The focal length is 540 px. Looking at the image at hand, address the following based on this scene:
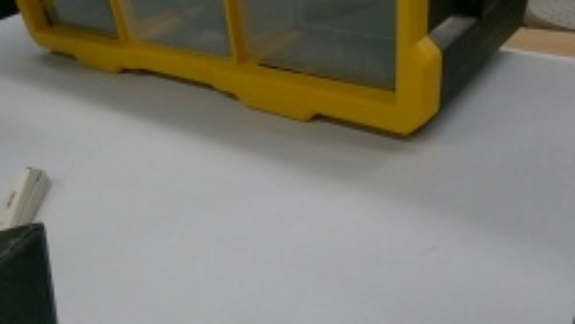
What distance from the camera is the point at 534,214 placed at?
9.33 inches

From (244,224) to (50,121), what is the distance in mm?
203

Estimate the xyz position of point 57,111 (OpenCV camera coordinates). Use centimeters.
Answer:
(-17.0, -3.7, 39.0)

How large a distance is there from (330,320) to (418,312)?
3.3 cm

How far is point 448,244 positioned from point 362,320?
0.055 m

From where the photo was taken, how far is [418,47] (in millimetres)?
266

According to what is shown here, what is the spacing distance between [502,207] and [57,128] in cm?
28.8

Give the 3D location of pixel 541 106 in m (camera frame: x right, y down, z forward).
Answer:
(0.145, -0.031, 0.315)

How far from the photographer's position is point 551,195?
0.808 ft

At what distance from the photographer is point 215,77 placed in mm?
366

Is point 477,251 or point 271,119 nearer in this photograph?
point 477,251

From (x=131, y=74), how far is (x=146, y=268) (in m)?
0.238

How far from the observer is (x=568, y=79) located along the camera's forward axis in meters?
0.337

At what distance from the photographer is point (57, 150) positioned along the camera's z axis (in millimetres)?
339

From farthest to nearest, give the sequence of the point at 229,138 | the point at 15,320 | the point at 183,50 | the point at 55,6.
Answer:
the point at 55,6 → the point at 183,50 → the point at 229,138 → the point at 15,320

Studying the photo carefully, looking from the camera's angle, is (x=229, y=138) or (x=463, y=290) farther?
(x=229, y=138)

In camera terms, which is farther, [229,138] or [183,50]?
[183,50]

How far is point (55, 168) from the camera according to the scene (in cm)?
32.2

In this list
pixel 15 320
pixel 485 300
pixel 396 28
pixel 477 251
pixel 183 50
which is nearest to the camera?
pixel 15 320

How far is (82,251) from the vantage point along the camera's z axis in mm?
251

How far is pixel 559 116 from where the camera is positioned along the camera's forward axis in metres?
0.303

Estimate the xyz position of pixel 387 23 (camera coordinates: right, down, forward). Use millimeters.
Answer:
(50, -70, 282)

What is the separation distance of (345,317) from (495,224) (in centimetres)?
8.3
